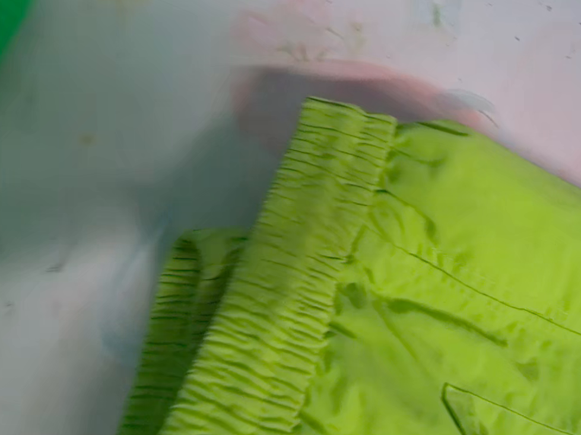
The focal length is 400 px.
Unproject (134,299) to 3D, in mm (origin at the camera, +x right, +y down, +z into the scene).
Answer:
(-73, 39, 212)

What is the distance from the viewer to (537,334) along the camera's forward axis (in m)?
0.224

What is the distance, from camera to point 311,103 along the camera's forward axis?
0.196 metres

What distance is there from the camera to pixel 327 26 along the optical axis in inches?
10.26

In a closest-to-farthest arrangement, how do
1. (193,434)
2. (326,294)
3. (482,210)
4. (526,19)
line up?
1. (193,434)
2. (326,294)
3. (482,210)
4. (526,19)

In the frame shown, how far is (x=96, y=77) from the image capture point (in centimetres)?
22.9

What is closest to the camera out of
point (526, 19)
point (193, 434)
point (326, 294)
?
point (193, 434)

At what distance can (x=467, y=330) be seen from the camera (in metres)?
0.214

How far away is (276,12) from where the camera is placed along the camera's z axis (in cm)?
25.6

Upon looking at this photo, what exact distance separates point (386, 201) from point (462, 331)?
0.086 m

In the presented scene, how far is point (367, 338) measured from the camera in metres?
0.202

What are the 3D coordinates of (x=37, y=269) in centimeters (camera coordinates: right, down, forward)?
(-11.2, 2.4, 20.8)

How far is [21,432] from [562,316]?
292 mm

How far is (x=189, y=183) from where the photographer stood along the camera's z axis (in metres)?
0.226

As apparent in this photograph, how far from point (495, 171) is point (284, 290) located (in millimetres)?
131

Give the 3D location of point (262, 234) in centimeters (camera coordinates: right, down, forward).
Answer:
(-1.1, 0.8, 17.7)

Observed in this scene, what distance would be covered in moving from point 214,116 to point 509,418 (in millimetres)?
238

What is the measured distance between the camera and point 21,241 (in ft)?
0.687

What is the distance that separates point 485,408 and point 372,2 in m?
0.252

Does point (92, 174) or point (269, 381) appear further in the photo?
point (92, 174)

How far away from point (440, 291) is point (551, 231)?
0.250 feet

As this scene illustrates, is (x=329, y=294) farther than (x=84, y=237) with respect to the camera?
No

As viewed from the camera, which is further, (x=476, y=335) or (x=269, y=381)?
(x=476, y=335)
